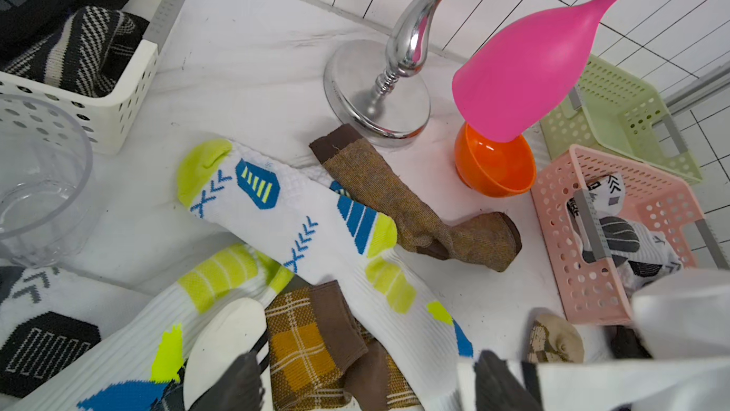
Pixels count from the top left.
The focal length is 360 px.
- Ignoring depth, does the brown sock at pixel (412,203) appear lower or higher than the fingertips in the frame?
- Higher
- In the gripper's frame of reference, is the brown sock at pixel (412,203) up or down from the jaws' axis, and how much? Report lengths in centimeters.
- Down by 11.0 cm
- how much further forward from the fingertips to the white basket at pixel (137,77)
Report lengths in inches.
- Around 7.3 in
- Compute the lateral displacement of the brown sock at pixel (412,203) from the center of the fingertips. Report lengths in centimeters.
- Right by 6.0 cm
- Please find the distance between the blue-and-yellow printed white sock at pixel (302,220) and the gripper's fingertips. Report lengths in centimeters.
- Around 22.7 cm
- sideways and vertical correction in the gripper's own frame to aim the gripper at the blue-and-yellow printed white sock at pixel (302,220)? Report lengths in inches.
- Left by 1.8 in / down by 3.8 in
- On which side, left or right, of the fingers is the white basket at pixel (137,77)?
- Left
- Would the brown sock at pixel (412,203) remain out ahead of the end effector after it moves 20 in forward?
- No
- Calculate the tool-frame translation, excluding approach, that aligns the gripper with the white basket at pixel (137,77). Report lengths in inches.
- Left by 5.9 in / up by 1.1 in
